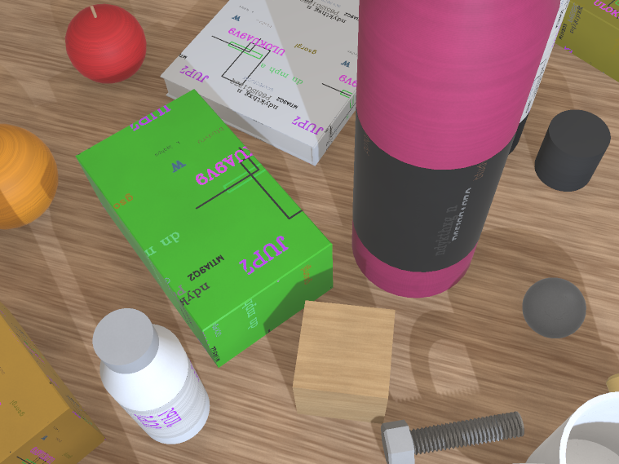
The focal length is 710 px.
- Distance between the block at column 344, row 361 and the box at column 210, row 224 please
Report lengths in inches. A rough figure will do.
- About 5 inches
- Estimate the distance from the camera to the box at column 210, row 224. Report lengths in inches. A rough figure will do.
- About 18 inches
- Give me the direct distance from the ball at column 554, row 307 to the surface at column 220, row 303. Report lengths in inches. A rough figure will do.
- About 8 inches
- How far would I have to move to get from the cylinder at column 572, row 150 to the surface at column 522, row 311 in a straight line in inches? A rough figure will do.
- About 5 inches
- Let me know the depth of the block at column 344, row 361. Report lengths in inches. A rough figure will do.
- About 16 inches
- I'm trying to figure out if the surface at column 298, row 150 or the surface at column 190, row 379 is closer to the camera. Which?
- The surface at column 190, row 379
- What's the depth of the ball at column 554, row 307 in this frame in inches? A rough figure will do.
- About 17 inches
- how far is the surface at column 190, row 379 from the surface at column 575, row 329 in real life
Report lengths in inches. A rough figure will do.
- About 10 inches
